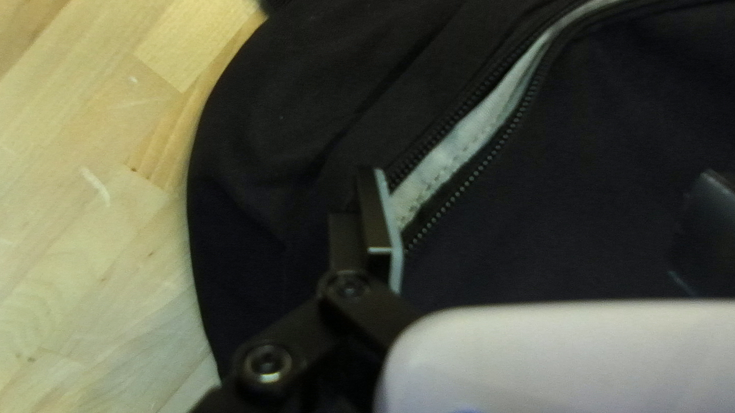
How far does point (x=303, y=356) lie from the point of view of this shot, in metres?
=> Somewhere near 0.097 m.
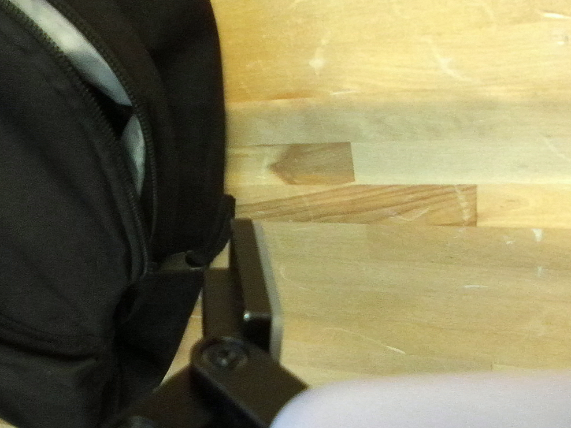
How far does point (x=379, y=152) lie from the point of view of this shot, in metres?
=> Somewhere near 0.335 m.
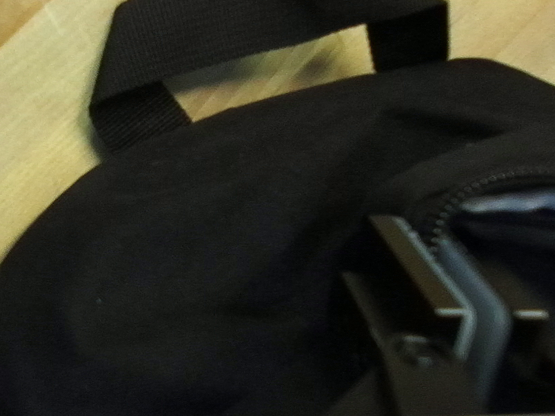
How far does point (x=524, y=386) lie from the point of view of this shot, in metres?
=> Somewhere near 0.127 m.
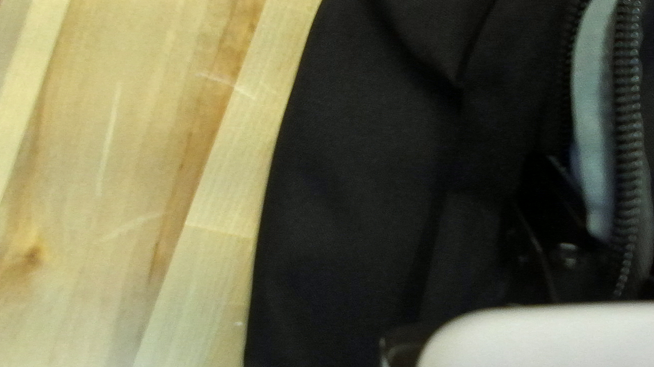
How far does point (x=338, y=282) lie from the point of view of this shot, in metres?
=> Somewhere near 0.207 m.
